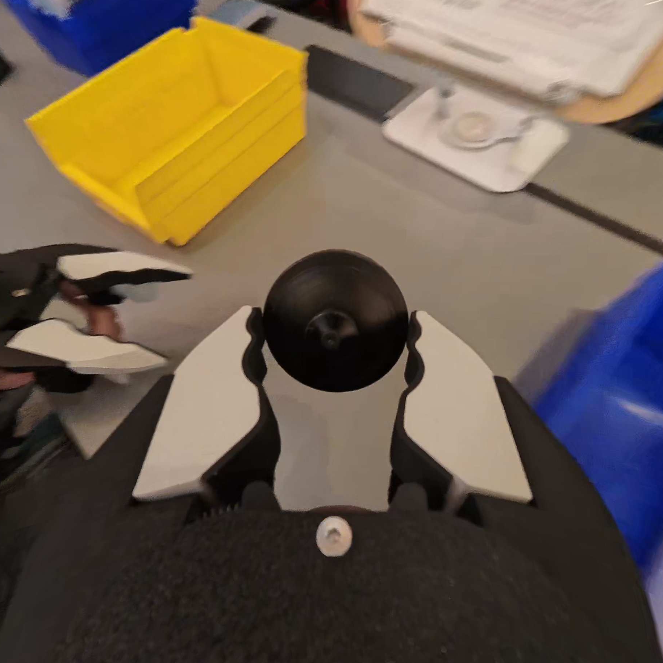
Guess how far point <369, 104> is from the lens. 491 millimetres.
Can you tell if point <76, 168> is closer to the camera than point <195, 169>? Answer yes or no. No.
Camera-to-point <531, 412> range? 76 millimetres.
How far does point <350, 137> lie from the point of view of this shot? 462 millimetres.
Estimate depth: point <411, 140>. 440 millimetres.
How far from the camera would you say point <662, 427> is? 261 millimetres.
